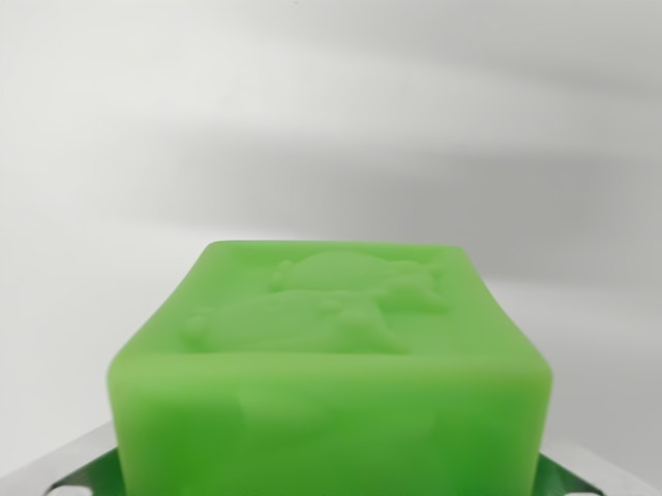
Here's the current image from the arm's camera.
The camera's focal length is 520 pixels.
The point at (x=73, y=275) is 0.0 in above the work surface.
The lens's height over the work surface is 8.9 in.
